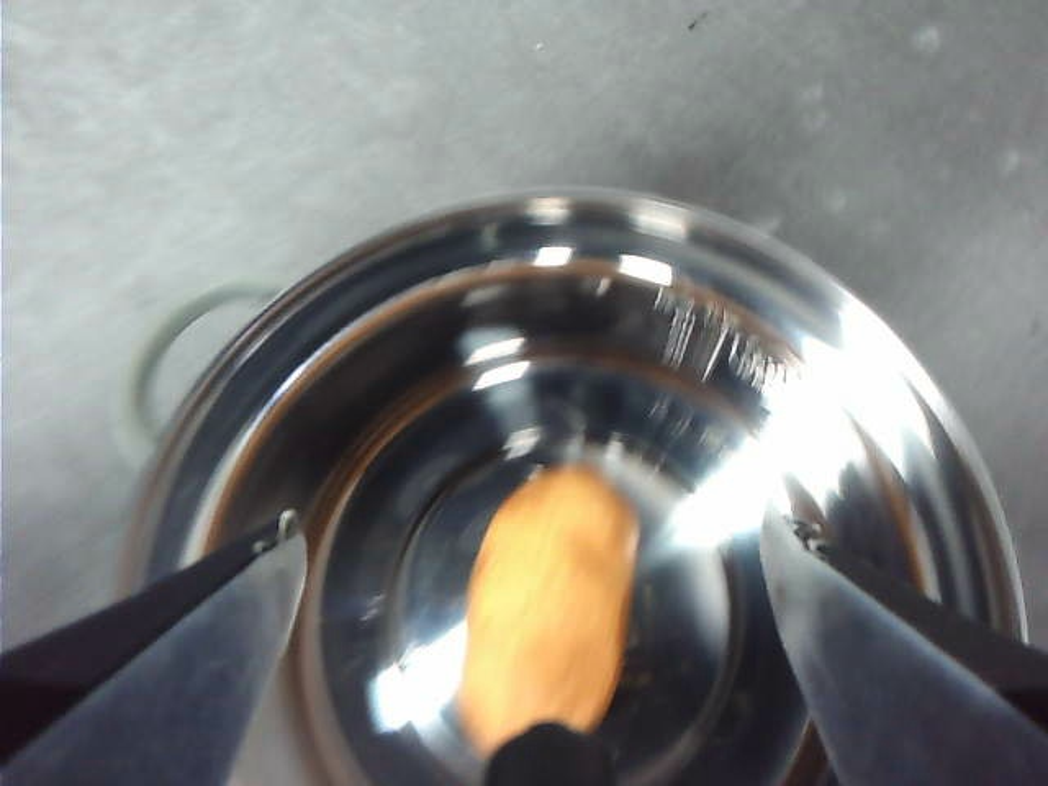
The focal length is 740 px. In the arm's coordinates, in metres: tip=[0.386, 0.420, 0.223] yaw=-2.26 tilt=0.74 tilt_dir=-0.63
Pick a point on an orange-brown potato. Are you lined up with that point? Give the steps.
Orange-brown potato: at (541, 639)
Where the gripper would land, going straight down: (554, 616)
Gap right in the picture ≈ 0.001 m
Gap up in the picture ≈ -0.019 m
Picture right, in the arm's axes = (cos(yaw), sin(yaw)) = (cos(-2.26), sin(-2.26)) = (-0.636, -0.772)
Picture up, in the arm's axes = (-sin(yaw), cos(yaw)) = (0.772, -0.636)
Move = gap right × picture right + gap up × picture up = 0.001 × (-0.636, -0.772) + (-0.019) × (0.772, -0.636) = (-0.015, 0.011) m
Target = tip + move = (0.386, 0.420) + (-0.015, 0.011) = (0.371, 0.431) m
Distance to move = √((-0.015)² + 0.011²) = 0.019 m
Lined up (within 0.02 m)? 0.019 < 0.02, so yes
